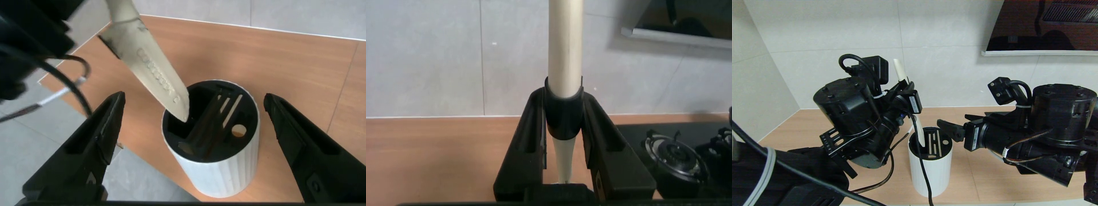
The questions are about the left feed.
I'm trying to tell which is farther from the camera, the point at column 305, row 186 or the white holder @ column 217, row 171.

white holder @ column 217, row 171

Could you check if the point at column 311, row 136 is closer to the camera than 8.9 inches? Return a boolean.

true

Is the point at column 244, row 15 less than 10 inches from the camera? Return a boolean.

false

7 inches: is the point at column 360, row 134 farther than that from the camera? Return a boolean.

true

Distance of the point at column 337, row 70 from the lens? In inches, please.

19.9

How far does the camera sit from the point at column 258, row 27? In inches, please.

26.0

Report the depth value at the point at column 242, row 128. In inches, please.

10.4

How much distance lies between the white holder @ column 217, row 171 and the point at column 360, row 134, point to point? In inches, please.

13.9

